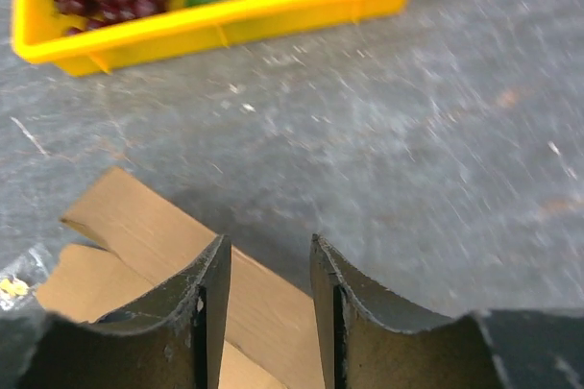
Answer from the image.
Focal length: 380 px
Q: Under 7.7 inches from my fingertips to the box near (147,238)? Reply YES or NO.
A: YES.
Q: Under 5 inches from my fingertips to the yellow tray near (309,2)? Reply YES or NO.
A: NO.
